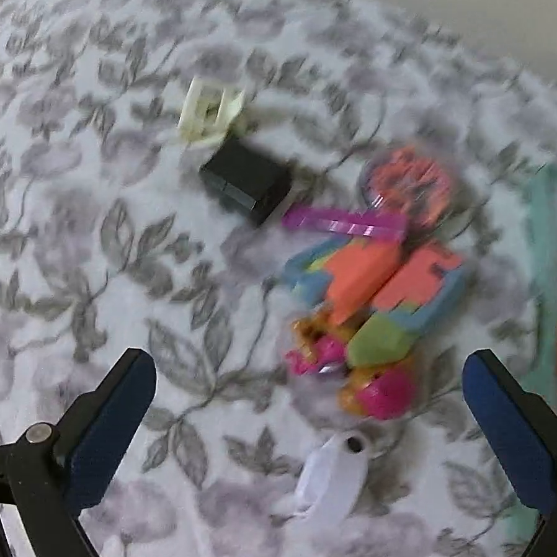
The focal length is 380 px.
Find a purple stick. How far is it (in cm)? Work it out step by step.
Pixel: (343, 221)
Endpoints: (284, 215), (408, 229)
Size in pixels = √((408 − 284)² + (229 − 215)²) = 125 px
True size ≈ 8.1 cm
Depth = focal length × true size / size in pixels = 380 × 8.1 / 125 = 24.6 cm
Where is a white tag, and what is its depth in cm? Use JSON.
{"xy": [330, 477], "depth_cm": 16.1}
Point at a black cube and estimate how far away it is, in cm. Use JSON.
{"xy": [245, 186], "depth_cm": 23.8}
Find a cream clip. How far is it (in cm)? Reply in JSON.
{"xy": [209, 110], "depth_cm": 26.6}
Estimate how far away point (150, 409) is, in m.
0.205
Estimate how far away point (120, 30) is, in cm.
33.7
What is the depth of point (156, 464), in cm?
19.2
